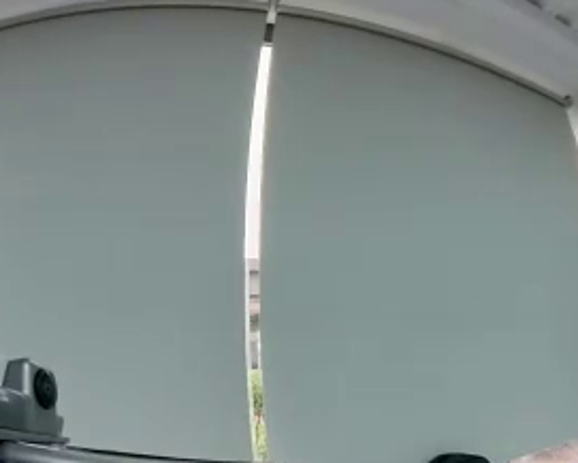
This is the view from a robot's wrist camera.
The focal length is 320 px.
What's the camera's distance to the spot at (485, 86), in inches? Depth: 58.1in.
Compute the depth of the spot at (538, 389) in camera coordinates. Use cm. Depth: 89.3cm.
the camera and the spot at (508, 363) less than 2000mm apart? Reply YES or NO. YES
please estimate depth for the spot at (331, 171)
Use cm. That's 111.9cm.
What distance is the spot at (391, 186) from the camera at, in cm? Depth: 113.1cm.
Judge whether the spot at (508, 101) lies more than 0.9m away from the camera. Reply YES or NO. YES
